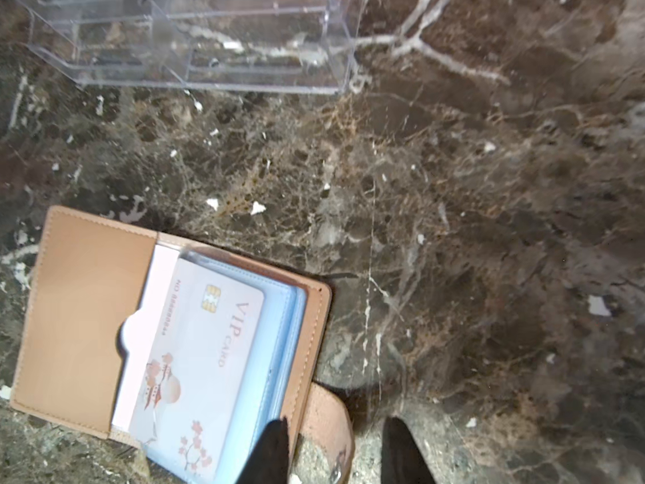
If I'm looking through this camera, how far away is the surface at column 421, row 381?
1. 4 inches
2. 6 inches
2. 6 inches
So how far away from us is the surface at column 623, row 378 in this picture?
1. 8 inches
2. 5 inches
2. 5 inches
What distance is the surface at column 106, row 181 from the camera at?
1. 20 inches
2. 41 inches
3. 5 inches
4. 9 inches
4. 9 inches
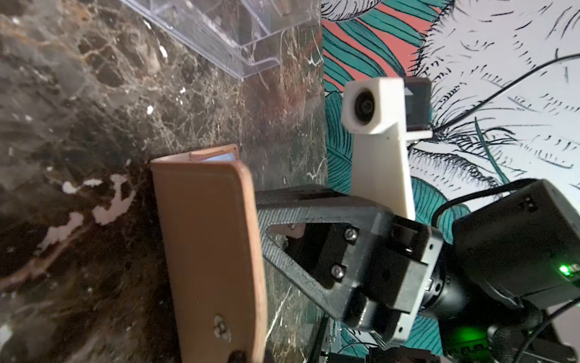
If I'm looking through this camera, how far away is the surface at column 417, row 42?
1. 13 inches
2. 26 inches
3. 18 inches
2. 26 inches
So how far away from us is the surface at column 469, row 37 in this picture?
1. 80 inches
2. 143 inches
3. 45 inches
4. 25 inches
4. 25 inches
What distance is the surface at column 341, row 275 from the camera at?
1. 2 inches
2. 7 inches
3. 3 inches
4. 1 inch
2. 7 inches
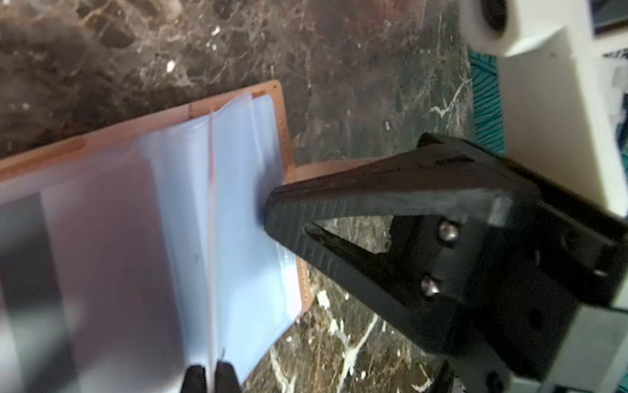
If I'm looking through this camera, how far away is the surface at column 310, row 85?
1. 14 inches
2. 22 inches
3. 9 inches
3. 9 inches
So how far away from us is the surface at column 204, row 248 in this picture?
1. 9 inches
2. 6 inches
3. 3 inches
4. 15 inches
2. 6 inches
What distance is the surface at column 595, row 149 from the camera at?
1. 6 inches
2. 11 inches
1. 6 inches
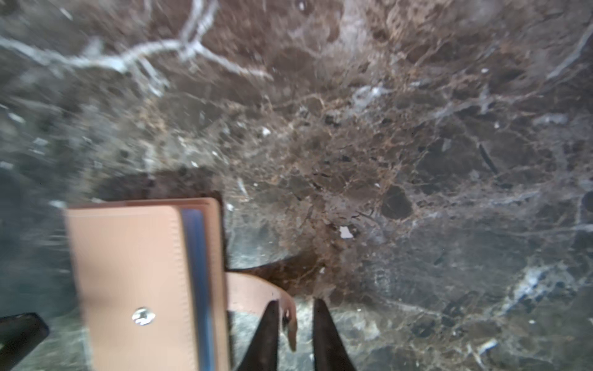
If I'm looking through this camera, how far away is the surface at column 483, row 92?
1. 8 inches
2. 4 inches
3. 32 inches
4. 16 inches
2. 4 inches
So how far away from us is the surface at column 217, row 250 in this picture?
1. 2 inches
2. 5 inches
2. 5 inches
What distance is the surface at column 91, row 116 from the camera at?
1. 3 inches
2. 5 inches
2. 5 inches
